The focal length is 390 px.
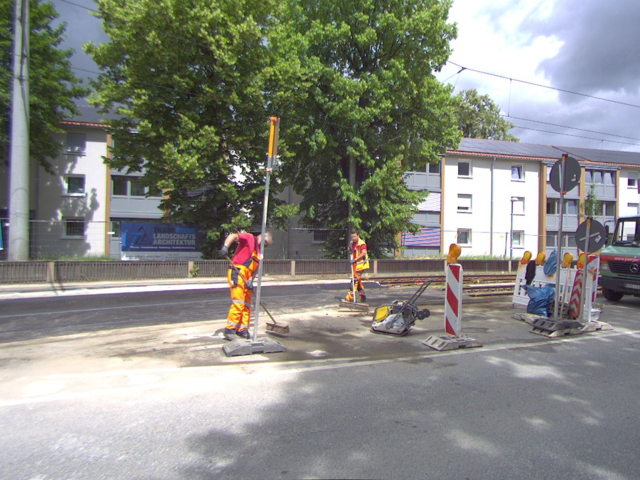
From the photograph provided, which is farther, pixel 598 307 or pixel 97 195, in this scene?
pixel 97 195

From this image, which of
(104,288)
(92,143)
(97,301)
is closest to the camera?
(97,301)

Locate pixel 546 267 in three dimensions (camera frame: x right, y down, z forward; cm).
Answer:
(487, 56, 822)

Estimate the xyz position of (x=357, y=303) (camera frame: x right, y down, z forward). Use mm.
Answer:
(816, 1298, 8355)

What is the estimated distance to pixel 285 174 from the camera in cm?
2249

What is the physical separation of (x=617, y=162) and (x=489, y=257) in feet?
71.9

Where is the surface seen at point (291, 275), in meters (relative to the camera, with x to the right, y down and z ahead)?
(-1.14, 1.36, 15.97)

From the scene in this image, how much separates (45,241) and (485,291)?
26.2m

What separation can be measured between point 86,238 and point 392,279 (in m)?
21.0

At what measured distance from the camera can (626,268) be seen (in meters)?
9.09

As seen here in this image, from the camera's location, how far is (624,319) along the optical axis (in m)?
7.49

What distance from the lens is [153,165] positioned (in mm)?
16340

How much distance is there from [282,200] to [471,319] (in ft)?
54.0

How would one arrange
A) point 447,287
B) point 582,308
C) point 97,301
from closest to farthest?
point 447,287 → point 582,308 → point 97,301

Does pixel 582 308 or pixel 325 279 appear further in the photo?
pixel 325 279

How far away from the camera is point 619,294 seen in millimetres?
10928

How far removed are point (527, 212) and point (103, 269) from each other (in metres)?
30.3

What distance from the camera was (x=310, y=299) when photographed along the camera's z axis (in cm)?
932

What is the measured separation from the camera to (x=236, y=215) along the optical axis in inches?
650

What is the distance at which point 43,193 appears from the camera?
25.6 m

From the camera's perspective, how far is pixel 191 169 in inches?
602

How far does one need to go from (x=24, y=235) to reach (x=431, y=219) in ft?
80.4
